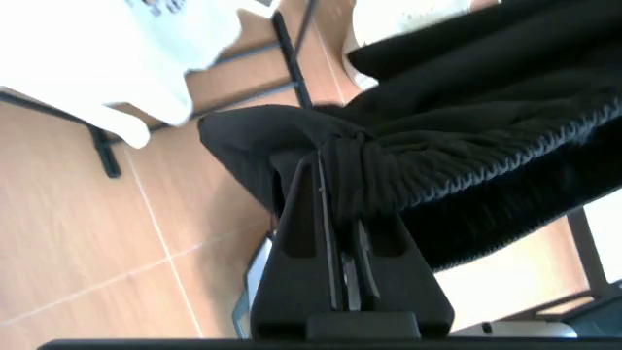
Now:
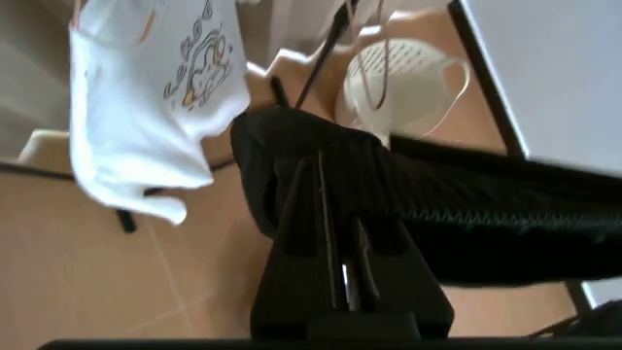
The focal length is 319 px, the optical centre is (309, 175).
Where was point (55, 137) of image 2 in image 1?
hidden
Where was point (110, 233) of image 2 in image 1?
[93, 178]
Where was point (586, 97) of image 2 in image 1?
out of view
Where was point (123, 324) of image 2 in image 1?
[107, 272]
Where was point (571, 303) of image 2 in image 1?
[584, 277]
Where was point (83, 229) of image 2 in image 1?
[63, 171]
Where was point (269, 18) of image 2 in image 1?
out of view
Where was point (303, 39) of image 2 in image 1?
out of view
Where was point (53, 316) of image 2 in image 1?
[34, 260]
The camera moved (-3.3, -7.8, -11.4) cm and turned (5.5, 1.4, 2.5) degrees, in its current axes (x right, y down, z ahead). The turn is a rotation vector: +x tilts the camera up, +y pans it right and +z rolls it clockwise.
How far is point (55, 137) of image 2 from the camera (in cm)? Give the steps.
Same point in image 1: hidden, so can't triangulate
Estimated depth ~ 117.7 cm
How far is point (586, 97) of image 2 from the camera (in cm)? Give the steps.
Same point in image 1: out of view, so can't triangulate
Estimated depth ~ 120.7 cm
